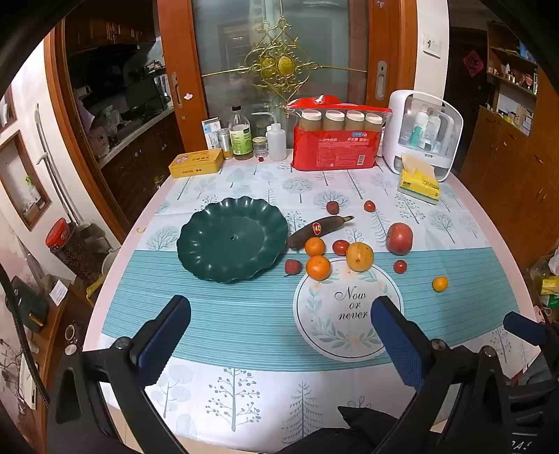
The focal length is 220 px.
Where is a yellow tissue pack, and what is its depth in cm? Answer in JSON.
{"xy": [419, 182], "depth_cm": 51.3}
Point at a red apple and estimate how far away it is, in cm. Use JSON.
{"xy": [399, 238], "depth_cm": 37.7}
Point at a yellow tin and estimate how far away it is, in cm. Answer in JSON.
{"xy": [196, 162], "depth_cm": 65.2}
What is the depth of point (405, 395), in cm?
22.3
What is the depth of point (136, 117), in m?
1.383
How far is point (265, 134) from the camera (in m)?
0.732
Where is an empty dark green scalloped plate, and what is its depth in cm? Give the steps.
Position in the image: (231, 241)
Endpoints: (176, 246), (288, 232)
Apparent span = sqrt((288 - 176)^2 + (246 - 232)^2) = 113 px
Real span: about 24.2 cm
Distance from the camera = focal length * real span / apparent span = 220 * 24.2 / 113 = 47.1 cm
